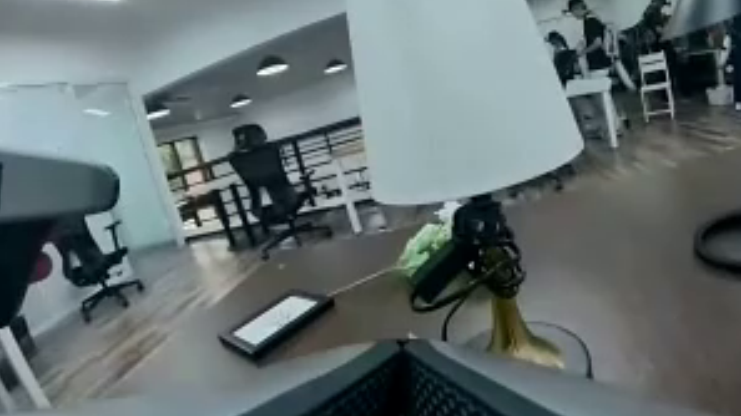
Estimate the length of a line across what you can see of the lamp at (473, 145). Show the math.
Real size ~ 12.2 cm
Edges: (370, 163), (577, 129)
Apparent size = sqrt((577 - 370)**2 + (163 - 129)**2) = 210 px
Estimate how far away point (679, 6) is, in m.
0.358
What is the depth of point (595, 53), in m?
4.051
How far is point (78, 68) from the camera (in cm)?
335.7
